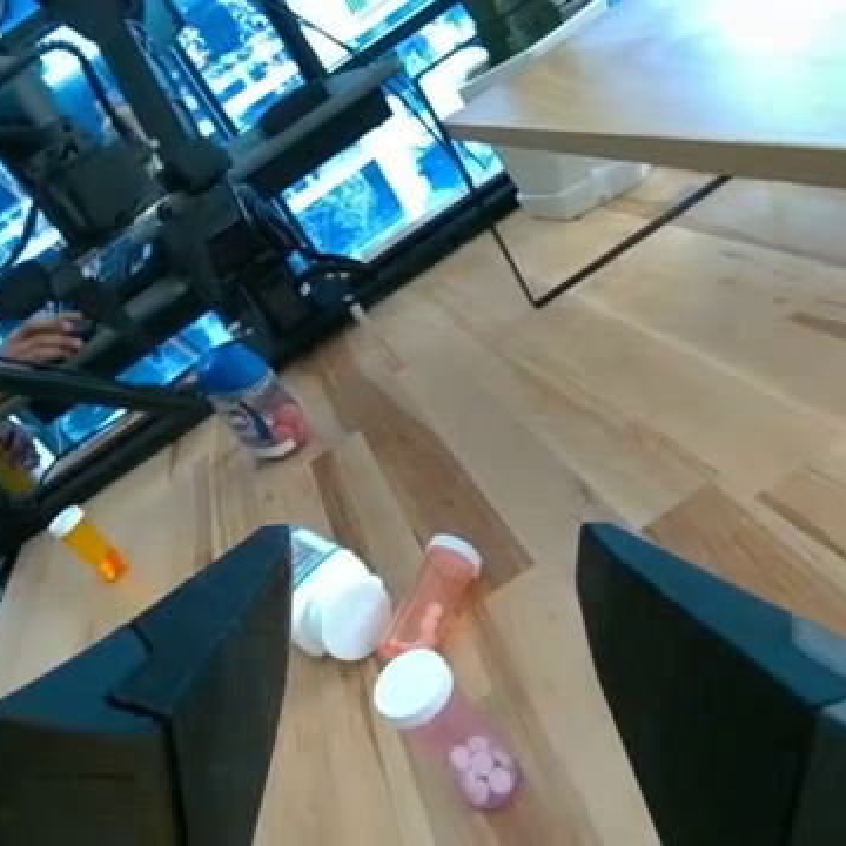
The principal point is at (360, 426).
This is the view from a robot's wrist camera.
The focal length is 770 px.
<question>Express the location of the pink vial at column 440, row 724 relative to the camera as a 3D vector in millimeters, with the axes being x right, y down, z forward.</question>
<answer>[21, 97, 247]</answer>
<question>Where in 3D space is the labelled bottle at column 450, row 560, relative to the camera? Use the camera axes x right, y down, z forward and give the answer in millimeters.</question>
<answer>[35, 63, 356]</answer>
